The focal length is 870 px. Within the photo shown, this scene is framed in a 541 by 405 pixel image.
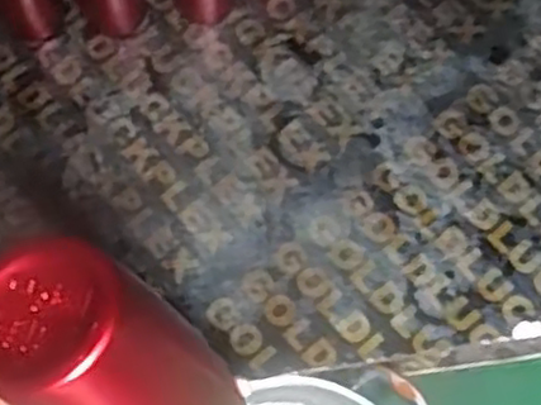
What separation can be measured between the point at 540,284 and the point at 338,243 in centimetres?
21.8

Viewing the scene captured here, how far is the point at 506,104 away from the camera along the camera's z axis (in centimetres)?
100.1

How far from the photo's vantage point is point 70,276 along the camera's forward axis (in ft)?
1.184

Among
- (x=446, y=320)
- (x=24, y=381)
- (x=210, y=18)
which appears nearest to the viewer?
(x=24, y=381)

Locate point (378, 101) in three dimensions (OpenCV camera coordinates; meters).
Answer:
(0.120, -0.111, 0.999)

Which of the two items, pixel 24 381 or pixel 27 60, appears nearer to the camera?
pixel 24 381

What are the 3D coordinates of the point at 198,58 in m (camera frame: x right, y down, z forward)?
(-0.083, -0.163, 1.017)

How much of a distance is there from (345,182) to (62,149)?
0.315 metres

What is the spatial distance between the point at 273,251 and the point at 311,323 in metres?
0.088

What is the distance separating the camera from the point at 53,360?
1.104 ft

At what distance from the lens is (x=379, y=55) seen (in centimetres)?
102.0

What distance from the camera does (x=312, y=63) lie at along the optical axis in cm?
101.1

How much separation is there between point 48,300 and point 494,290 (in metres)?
0.667

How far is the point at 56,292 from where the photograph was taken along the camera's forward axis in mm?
357

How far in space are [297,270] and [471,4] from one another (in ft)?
1.227

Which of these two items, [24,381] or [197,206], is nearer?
[24,381]

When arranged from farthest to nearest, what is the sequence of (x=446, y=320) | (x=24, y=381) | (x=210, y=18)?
(x=210, y=18) > (x=446, y=320) > (x=24, y=381)

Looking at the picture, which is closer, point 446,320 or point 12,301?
point 12,301

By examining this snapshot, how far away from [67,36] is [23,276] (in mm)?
698

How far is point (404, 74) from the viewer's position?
3.316ft

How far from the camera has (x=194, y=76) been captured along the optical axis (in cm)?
101.0

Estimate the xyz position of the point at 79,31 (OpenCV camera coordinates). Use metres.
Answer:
(-0.220, -0.195, 1.015)

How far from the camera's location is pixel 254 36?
1.025 metres
